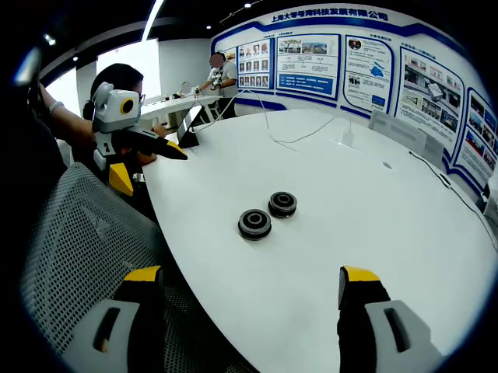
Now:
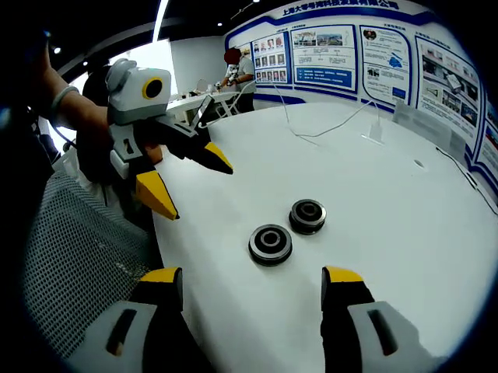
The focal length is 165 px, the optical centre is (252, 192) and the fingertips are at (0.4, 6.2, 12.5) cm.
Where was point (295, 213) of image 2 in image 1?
[272, 201]
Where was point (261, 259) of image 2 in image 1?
[247, 234]
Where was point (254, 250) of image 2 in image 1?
[242, 226]
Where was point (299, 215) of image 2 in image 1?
[275, 203]
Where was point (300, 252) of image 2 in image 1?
[277, 231]
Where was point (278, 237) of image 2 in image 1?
[260, 217]
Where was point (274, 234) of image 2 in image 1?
[257, 215]
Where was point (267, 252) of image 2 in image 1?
[252, 228]
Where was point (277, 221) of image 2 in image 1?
[259, 206]
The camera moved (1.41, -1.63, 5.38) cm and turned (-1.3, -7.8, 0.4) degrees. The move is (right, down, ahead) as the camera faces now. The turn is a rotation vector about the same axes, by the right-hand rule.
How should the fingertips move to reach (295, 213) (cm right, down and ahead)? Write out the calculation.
In image 1: (272, 201)
Lens distortion: small
Corrected for the turn = (272, 201) rotated by (1.3, 7.8, -0.4) degrees = (295, 197)
Shift in y = 197 − 213 = -16 px
Pixels from centre = 197 − 192 = 5 px
Depth = (focal length × move down − pixels from centre × move ahead) ÷ shift = (165 × (-1.63) − 5 × 5.38) ÷ (-16) = (-268.95 − 26.9) ÷ (-16) = -295.85 ÷ (-16) = 18.5 cm
Right of the camera ≈ 5.0 cm
Down from the camera ≈ 2.4 cm
Offset = (right, down, depth) − fingertips = (5.0, 2.4, 18.5) − (0.4, 6.2, 12.5) = (4.6, -3.8, 6.0) cm
Between the fingers? no
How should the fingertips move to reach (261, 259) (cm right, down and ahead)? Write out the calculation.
In image 1: (247, 234)
Lens distortion: too large to triangulate
Depth by eye ≈ 14.8 cm
Right of the camera ≈ 0.9 cm
Down from the camera ≈ 6.5 cm
Offset = (right, down, depth) − fingertips = (0.9, 6.5, 14.8) − (0.4, 6.2, 12.5) = (0.5, 0.3, 2.3) cm
Between the fingers? no
